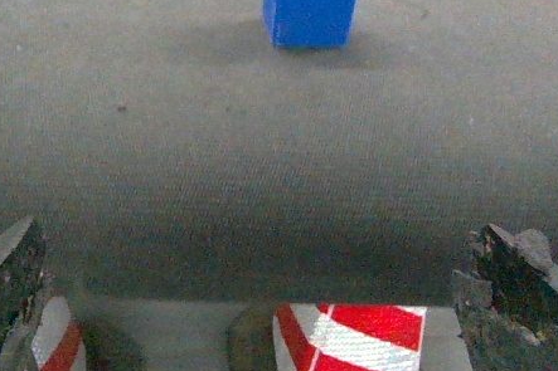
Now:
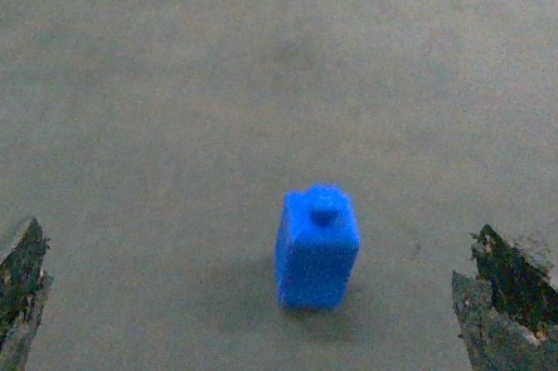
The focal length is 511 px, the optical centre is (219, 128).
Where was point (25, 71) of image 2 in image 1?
out of view
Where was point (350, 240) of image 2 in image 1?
out of view
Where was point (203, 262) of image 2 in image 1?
[178, 23]
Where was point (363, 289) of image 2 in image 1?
[371, 35]
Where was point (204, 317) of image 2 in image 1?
[184, 54]
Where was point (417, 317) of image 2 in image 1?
[439, 50]
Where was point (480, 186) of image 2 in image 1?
out of view
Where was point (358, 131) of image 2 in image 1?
out of view
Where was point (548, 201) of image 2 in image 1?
out of view
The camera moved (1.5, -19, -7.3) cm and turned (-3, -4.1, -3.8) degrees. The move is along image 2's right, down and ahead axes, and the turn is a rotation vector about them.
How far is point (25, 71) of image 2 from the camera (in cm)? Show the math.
In image 1: out of view, so can't triangulate
Estimated depth ≈ 62.4 cm
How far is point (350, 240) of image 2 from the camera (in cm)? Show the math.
In image 1: out of view, so can't triangulate
Estimated depth ≈ 32.5 cm
